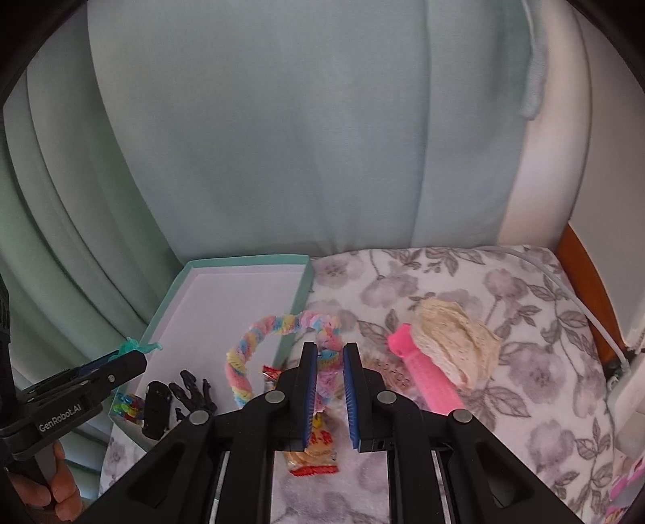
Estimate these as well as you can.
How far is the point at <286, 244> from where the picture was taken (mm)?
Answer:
336
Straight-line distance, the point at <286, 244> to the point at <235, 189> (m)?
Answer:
0.105
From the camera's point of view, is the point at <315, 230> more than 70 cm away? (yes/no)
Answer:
no
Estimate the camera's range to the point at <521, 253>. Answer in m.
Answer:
0.265
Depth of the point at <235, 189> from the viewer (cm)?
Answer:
26.7
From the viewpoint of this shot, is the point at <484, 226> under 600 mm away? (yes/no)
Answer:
yes
